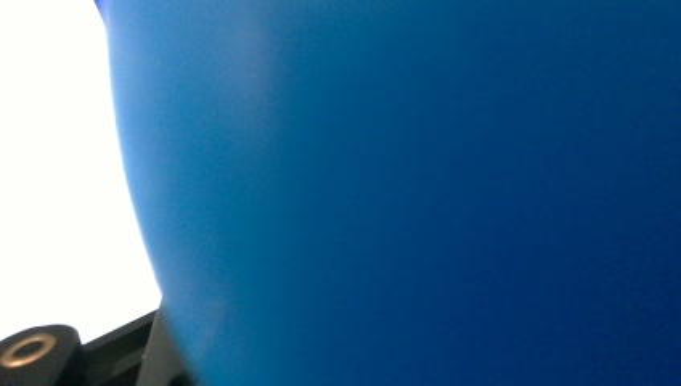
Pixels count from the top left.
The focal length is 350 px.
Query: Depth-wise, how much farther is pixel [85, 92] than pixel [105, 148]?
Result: 5.3 centimetres.
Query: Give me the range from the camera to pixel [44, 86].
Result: 31.0 centimetres.
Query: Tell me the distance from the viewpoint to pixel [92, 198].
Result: 21.6 centimetres.
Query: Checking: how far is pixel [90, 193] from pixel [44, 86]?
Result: 17.0 centimetres.
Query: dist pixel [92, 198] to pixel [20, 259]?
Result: 4.7 centimetres.
